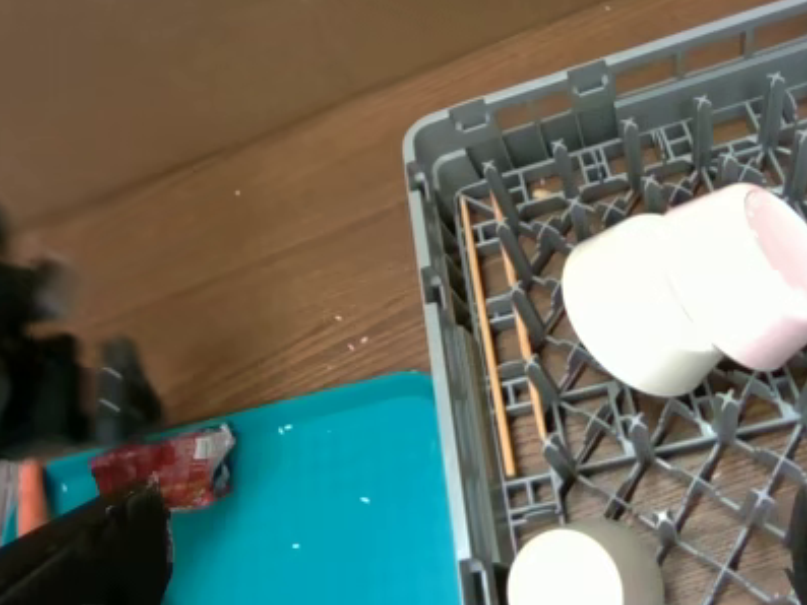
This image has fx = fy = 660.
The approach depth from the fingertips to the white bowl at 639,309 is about 271 mm.
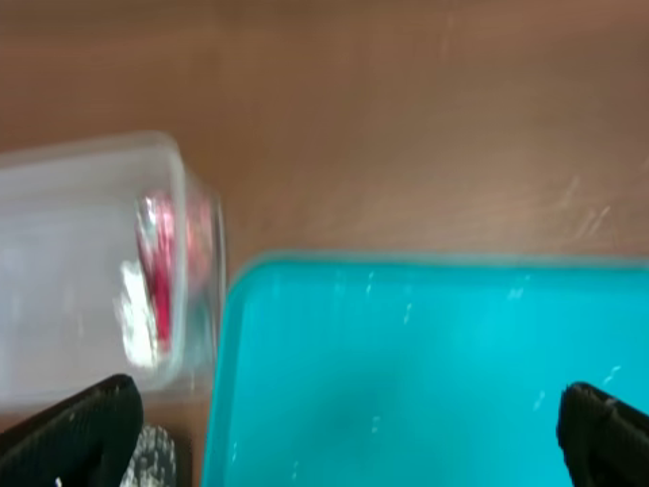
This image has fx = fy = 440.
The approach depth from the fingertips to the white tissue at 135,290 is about 242 mm.
